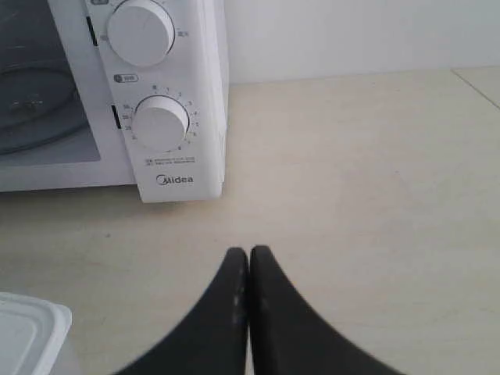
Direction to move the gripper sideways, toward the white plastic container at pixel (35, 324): left.
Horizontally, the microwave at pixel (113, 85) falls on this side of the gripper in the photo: left
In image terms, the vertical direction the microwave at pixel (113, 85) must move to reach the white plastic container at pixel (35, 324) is down.
